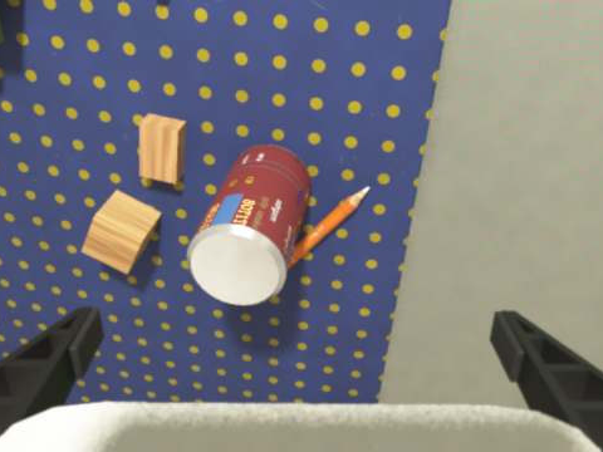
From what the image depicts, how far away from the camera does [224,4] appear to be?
38.7 cm

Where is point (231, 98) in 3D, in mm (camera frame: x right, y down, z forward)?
(-53, -97, 425)

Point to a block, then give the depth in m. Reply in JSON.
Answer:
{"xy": [162, 148], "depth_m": 0.437}

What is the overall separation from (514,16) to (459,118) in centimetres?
22.4

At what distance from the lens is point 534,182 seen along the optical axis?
1.258 meters

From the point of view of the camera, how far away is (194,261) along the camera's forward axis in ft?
1.181

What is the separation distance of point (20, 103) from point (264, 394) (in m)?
0.376

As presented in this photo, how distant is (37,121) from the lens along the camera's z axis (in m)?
0.463

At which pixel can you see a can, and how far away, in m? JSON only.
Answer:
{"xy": [251, 227], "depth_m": 0.344}

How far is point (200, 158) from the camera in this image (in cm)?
45.9

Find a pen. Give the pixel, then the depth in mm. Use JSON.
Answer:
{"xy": [327, 225], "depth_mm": 463}

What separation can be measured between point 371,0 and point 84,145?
0.261 metres

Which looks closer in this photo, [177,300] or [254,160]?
[254,160]

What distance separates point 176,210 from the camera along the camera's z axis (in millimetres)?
492

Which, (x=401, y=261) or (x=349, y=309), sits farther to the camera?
(x=349, y=309)

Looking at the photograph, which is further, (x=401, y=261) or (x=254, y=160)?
(x=401, y=261)

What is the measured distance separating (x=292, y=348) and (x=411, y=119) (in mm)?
268

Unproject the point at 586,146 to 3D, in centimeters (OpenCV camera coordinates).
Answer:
(60.5, -17.0, 119.4)

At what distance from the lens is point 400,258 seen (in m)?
0.483

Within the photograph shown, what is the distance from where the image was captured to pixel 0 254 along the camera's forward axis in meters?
0.556
